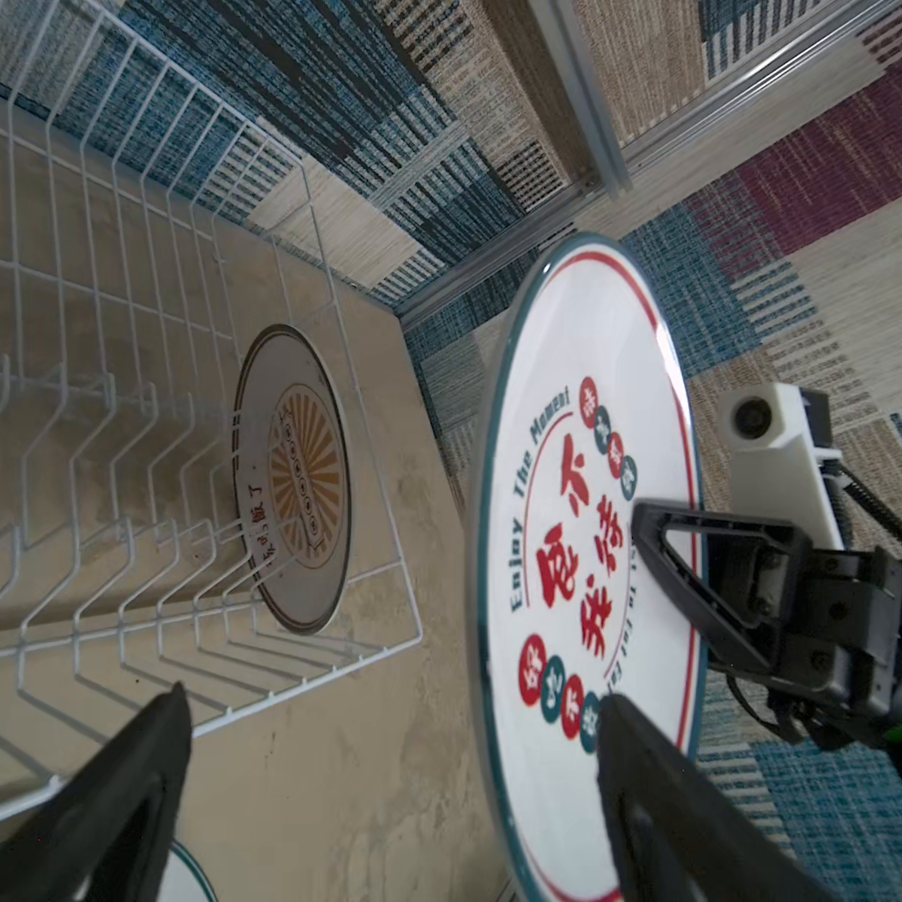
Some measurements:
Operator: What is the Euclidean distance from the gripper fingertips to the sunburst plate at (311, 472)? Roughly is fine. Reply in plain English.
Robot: The gap between the jaw tips and the sunburst plate is about 0.27 m.
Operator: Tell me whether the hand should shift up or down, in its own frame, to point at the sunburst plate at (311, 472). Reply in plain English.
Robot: In gripper coordinates, the vertical direction toward the sunburst plate at (311, 472) is down.
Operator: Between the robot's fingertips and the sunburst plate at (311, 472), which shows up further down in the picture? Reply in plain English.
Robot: In the picture, the robot's fingertips appear further down.
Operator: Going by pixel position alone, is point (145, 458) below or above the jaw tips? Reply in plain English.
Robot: In the frame, point (145, 458) is above the jaw tips.
